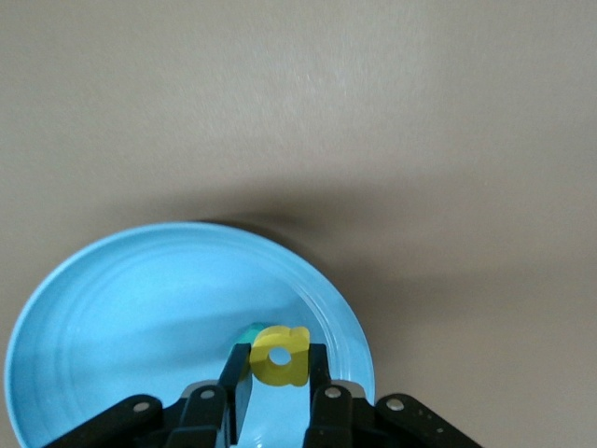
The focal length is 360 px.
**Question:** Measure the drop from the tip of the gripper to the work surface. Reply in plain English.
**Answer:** To bring its tips level with the work surface, the hand must descend 5.1 cm.

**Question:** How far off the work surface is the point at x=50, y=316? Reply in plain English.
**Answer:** Relative to the work surface, the height of the point at x=50, y=316 is 1.6 cm.

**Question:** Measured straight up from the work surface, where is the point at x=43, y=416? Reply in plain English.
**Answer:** Measured up from the work surface, the point at x=43, y=416 is at 1.8 cm.

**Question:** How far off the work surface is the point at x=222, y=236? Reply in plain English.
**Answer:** Measured up from the work surface, the point at x=222, y=236 is at 1.6 cm.

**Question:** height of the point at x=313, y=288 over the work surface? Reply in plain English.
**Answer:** Measured up from the work surface, the point at x=313, y=288 is at 1.5 cm.

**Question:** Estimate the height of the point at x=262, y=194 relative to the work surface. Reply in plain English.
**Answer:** The point at x=262, y=194 is 0.0 cm above the work surface.

